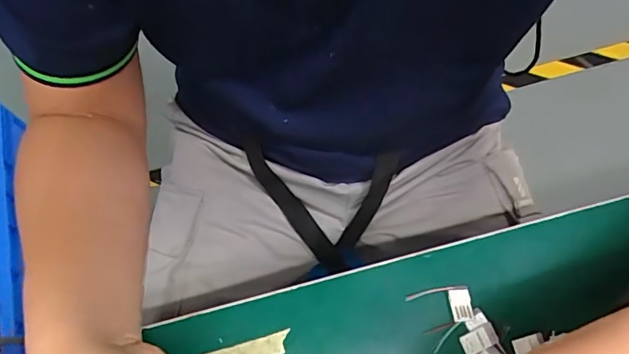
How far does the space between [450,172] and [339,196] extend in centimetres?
12.0

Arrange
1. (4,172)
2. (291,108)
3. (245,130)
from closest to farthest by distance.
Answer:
(291,108)
(245,130)
(4,172)

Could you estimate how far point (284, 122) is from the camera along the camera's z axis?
1.435 feet

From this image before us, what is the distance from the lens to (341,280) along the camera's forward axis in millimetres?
292

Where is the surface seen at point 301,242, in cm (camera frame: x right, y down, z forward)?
(-1.5, 7.3, 53.8)

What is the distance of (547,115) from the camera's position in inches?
52.85

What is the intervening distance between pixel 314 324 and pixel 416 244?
267mm

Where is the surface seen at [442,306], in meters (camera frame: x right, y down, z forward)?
(0.074, 0.075, 0.279)

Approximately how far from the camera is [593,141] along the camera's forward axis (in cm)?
124.5

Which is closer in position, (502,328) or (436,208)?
(502,328)

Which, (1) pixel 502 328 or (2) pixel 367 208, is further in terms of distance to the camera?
(2) pixel 367 208

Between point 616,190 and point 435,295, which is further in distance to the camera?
point 616,190

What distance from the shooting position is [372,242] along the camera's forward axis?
556mm

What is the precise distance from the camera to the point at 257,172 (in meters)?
0.49

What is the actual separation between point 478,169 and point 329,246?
0.19 metres

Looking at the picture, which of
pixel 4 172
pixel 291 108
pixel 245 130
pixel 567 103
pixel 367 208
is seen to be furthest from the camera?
pixel 567 103

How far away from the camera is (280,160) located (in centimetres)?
47.6

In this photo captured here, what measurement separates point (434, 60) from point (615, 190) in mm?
1045

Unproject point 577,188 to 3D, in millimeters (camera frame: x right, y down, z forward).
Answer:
(683, 30, 1256)

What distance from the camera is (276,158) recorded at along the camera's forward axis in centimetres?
47.4

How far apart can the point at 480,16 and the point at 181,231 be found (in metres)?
0.34

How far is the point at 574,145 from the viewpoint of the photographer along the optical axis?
4.203 feet
